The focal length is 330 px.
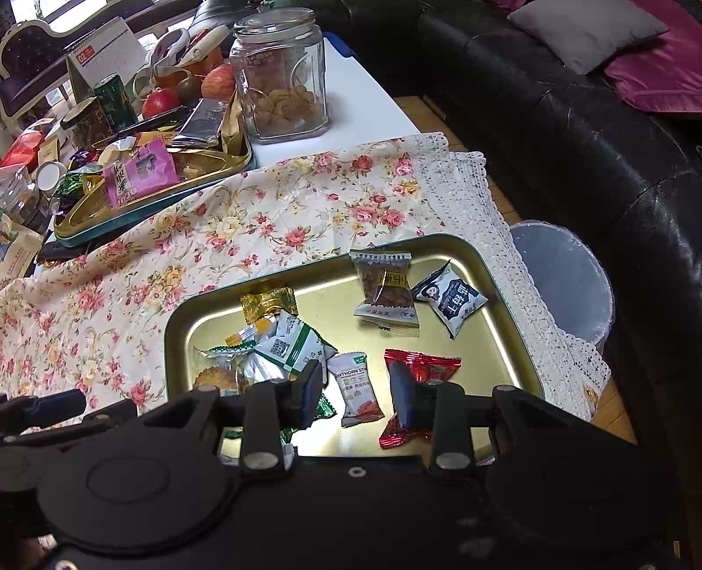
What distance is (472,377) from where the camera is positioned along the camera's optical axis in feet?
0.899

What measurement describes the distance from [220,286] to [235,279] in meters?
0.018

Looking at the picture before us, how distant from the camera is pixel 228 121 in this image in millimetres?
361

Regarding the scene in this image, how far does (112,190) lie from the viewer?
0.320 m

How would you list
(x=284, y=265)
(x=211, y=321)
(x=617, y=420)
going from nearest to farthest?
(x=211, y=321) → (x=284, y=265) → (x=617, y=420)

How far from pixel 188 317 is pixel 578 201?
63.1 centimetres

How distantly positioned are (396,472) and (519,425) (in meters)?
0.032

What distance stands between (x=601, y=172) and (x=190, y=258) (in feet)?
2.039

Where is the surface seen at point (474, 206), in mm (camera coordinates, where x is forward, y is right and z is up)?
(363, 136, 97)

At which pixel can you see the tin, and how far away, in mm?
(518,351), 264 mm

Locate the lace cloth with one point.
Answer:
(483,211)

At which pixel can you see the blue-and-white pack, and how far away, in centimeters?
(452, 301), 28.5 centimeters

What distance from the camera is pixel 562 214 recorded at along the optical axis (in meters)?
0.546

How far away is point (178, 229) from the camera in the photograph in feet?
1.112

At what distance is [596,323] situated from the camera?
357 mm

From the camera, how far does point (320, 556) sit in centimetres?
3.5

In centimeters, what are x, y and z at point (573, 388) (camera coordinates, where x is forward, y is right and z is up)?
(26.1, 21.0, -9.9)

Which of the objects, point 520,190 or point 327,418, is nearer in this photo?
point 327,418

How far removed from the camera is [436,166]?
385 mm

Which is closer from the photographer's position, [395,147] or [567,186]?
[395,147]
